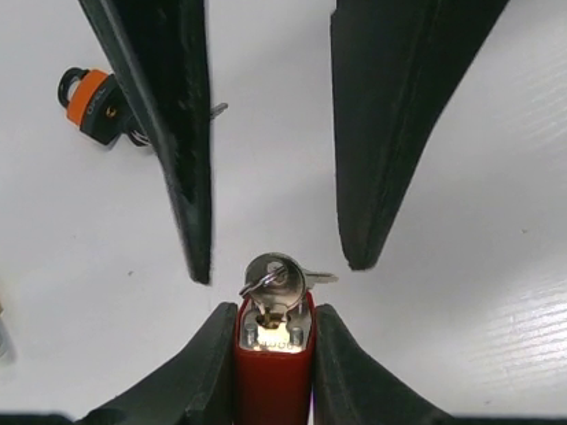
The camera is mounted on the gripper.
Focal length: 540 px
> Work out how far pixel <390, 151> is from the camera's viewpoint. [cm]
Around 10.7 cm
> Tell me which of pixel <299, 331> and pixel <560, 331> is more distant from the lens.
Pixel <560, 331>
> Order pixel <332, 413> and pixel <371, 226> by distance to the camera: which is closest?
Pixel <332, 413>
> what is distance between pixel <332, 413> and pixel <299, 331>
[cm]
Around 4.2 cm
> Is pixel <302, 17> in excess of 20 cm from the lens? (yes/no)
Yes
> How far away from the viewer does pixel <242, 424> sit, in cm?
Around 11.9 cm
